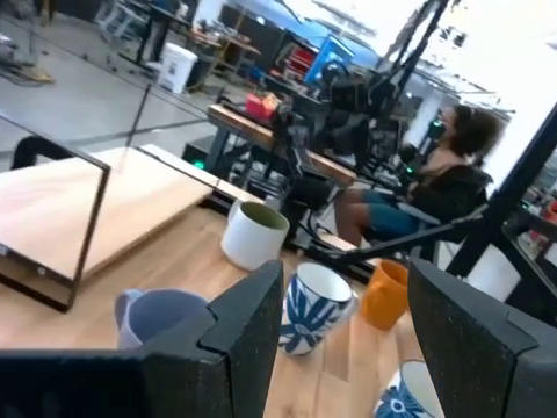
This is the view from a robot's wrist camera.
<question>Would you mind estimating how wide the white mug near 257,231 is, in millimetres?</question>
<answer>Approximately 101 mm</answer>
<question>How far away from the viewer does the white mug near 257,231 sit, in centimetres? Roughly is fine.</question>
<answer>Approximately 62 cm</answer>
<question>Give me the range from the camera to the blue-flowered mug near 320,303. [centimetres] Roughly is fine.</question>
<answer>Approximately 45 cm</answer>
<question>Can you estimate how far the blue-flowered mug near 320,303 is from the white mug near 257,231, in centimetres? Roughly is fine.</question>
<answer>Approximately 21 cm</answer>
